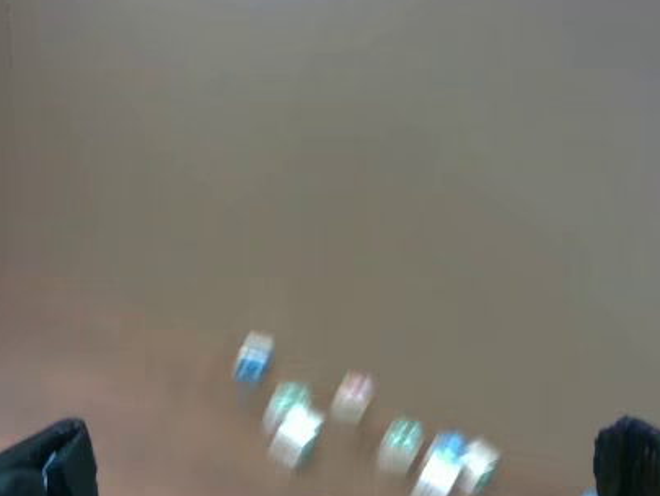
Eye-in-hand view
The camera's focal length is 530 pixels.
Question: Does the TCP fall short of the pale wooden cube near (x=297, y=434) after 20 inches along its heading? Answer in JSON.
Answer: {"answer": false}

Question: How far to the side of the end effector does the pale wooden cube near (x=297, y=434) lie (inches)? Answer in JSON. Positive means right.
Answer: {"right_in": -2.1}

